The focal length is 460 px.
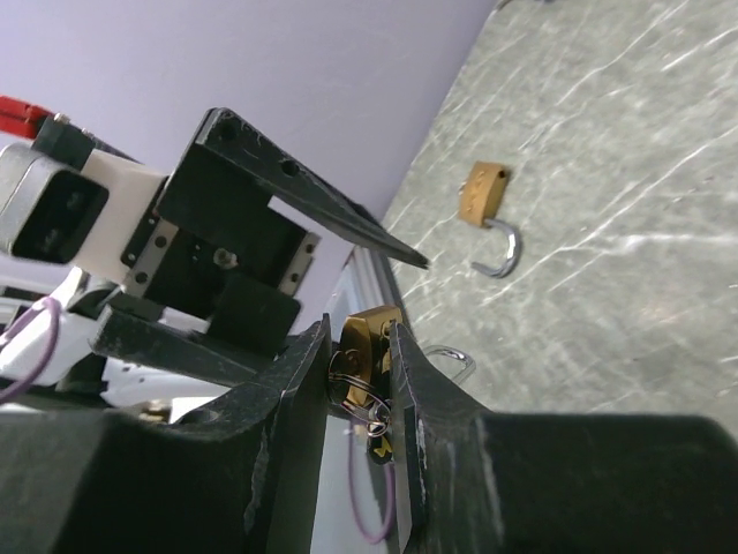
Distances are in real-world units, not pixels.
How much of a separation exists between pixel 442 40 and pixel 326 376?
60.5cm

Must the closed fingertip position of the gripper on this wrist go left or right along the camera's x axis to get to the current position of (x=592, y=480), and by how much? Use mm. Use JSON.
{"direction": "right", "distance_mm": 20}

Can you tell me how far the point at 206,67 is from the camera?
1.928ft

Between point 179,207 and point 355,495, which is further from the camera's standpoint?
point 355,495

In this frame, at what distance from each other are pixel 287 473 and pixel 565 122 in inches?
16.32

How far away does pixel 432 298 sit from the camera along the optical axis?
55.2cm

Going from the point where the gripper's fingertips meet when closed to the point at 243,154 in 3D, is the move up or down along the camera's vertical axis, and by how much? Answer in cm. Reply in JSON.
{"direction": "up", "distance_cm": 7.5}

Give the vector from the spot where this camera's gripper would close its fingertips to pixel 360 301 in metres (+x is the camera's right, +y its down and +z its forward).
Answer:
(-0.022, 0.027, 0.600)

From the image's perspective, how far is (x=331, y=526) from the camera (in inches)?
25.90

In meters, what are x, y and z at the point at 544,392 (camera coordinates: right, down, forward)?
(0.135, 0.095, 0.364)

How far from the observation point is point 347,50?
1.990ft

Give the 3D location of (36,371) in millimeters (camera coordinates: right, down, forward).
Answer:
(-321, 91, 422)

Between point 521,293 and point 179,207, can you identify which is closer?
point 179,207

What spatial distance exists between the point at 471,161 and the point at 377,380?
0.440 meters

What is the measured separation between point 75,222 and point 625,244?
337 mm

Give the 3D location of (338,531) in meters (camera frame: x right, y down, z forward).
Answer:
(-0.055, 0.362, 0.634)

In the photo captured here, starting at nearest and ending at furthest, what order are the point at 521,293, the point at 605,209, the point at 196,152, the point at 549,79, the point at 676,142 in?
the point at 196,152
the point at 676,142
the point at 605,209
the point at 521,293
the point at 549,79

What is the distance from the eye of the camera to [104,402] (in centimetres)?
49.4

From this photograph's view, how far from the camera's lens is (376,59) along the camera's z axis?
620mm

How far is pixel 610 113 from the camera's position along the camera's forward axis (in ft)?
1.195

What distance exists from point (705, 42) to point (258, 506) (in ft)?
1.276

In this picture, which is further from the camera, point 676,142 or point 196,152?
point 676,142

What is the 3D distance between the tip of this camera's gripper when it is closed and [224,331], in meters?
0.111

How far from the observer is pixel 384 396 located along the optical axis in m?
0.148

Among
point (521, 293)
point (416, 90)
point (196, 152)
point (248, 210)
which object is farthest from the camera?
point (416, 90)

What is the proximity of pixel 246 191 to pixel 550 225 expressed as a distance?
0.905 ft

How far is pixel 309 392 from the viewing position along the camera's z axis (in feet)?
0.342
